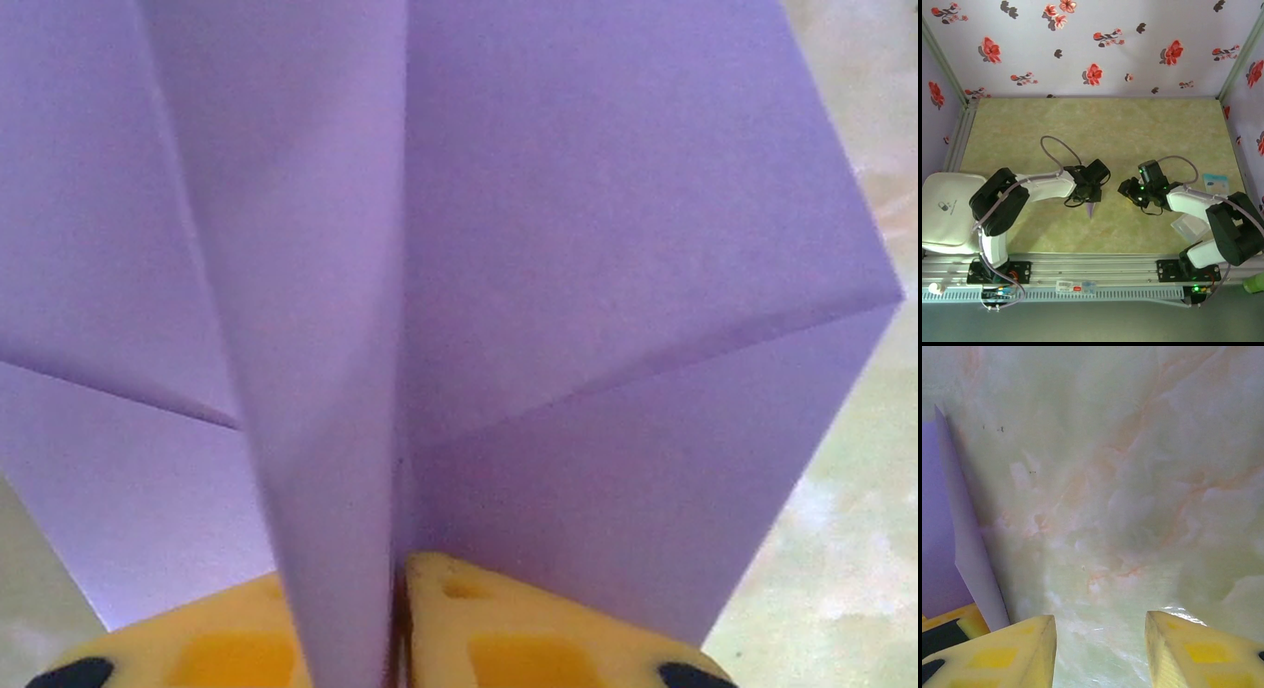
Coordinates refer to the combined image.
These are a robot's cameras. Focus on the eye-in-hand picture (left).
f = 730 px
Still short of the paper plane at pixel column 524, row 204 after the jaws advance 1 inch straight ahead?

no

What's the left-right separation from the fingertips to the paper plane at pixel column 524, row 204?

right 0.7 inches

